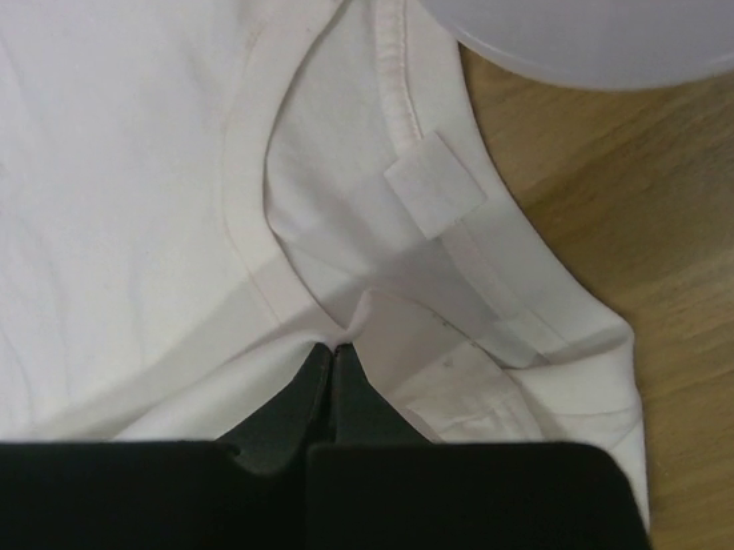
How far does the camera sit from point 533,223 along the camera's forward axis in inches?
7.20

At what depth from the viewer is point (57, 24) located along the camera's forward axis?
23.4 cm

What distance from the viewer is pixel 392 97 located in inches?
7.34

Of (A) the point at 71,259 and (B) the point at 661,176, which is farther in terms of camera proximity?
(A) the point at 71,259

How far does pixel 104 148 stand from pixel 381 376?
17.0 centimetres

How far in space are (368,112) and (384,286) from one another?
0.222 ft

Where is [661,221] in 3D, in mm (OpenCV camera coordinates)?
(93, -17, 167)

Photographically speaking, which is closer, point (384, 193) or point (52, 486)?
point (52, 486)

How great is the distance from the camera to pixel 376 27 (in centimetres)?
18.1

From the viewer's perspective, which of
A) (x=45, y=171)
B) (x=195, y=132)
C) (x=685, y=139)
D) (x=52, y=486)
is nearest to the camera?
(x=52, y=486)

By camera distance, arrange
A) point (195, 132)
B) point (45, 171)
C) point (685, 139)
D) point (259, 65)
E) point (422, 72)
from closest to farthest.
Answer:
point (685, 139) < point (422, 72) < point (259, 65) < point (195, 132) < point (45, 171)

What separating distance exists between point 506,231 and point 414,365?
2.55 inches

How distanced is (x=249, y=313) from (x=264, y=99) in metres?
0.10

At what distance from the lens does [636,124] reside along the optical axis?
161 millimetres

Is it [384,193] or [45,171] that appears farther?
[45,171]

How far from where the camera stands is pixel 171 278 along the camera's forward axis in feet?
0.84

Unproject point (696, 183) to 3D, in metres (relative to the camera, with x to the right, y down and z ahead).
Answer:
(0.100, -0.028, 0.160)

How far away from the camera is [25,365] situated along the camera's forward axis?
336 mm

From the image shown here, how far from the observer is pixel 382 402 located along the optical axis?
9.7cm

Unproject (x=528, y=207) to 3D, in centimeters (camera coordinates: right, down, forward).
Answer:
(5.5, -2.3, 18.2)

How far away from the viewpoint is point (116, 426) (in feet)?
1.04

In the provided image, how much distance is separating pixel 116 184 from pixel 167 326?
76mm

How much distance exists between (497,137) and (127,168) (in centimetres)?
17.2
